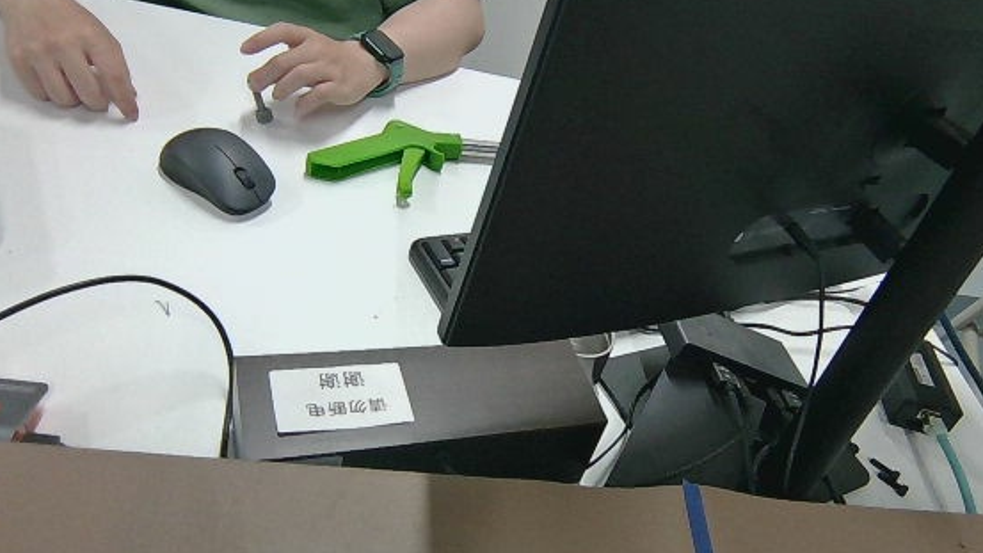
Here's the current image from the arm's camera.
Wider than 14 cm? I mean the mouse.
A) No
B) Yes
A
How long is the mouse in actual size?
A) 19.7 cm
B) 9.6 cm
B
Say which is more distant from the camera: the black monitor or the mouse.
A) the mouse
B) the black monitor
A
